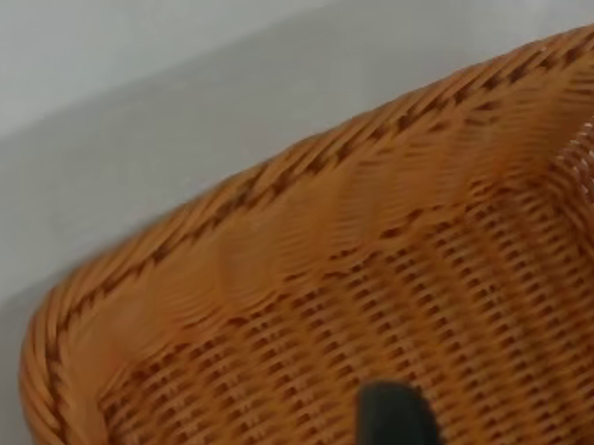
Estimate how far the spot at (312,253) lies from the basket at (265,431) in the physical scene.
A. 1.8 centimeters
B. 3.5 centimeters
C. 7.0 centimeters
C

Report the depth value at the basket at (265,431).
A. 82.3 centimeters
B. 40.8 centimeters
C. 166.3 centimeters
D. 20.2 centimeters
B

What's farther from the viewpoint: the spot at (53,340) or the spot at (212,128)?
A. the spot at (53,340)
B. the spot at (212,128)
B

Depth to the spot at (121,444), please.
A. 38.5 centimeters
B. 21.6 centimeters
A

